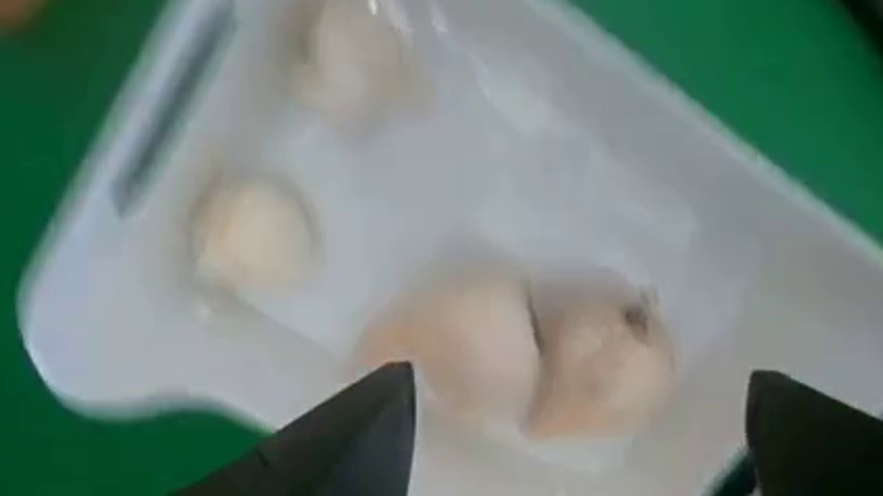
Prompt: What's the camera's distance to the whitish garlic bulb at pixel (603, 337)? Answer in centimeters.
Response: 22.4 cm

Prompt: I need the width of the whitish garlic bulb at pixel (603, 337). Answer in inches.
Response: 1.7 in

